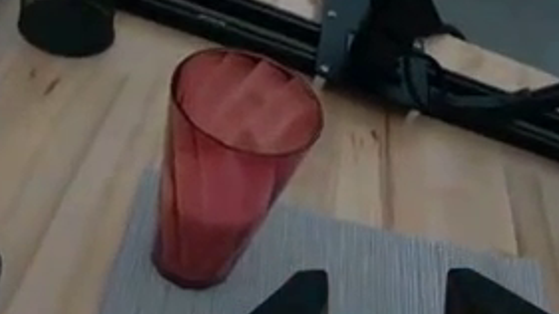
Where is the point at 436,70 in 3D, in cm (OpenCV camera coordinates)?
(17.8, -9.7, 71.9)

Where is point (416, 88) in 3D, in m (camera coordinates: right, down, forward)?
(0.146, -0.072, 0.676)

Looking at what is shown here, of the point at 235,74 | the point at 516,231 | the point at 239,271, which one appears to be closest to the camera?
the point at 235,74

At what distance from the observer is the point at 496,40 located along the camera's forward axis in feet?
9.155

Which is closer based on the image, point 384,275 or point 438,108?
point 384,275

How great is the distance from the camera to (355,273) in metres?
0.517

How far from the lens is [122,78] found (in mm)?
594

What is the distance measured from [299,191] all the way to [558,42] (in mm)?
2798

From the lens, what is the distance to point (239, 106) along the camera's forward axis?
0.413 metres

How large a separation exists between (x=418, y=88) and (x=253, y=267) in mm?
296

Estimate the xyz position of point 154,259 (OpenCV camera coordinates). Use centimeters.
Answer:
(-8.8, 7.3, 46.5)

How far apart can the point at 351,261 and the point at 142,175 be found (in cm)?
18.1

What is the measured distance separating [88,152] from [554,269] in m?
0.433

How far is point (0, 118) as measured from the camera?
0.520 meters

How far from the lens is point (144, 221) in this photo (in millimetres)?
492

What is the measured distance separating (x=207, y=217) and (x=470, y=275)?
12.20 inches

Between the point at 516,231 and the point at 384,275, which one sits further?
the point at 516,231

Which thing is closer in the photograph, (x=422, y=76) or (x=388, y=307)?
(x=388, y=307)

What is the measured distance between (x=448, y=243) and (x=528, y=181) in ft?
0.534

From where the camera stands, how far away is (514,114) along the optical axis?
2.262 ft

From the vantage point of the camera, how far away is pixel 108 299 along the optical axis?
43.9cm

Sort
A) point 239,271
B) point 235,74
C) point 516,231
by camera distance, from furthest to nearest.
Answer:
point 516,231 → point 239,271 → point 235,74

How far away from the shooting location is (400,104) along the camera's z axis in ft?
2.225
